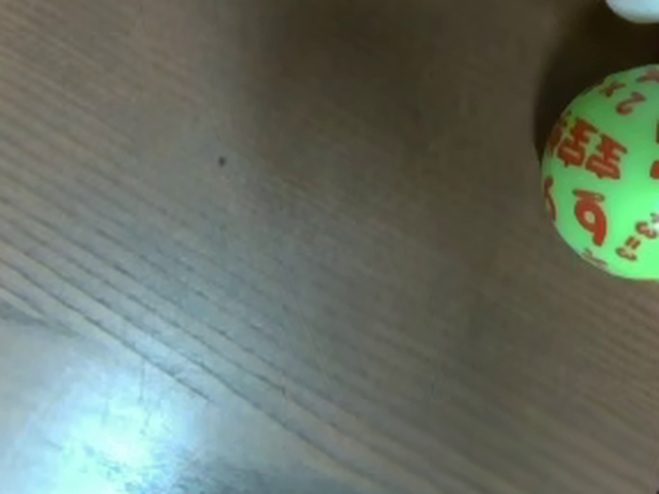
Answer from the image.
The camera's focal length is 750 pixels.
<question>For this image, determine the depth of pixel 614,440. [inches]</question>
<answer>10.8 in</answer>
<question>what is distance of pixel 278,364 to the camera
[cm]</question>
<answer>26.4 cm</answer>
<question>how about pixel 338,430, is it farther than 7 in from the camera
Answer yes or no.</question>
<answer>yes</answer>
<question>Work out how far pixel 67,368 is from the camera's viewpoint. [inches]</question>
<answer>10.2 in</answer>
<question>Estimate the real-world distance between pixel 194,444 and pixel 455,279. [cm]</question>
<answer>11.0 cm</answer>
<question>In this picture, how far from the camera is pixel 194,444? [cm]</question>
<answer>26.5 cm</answer>
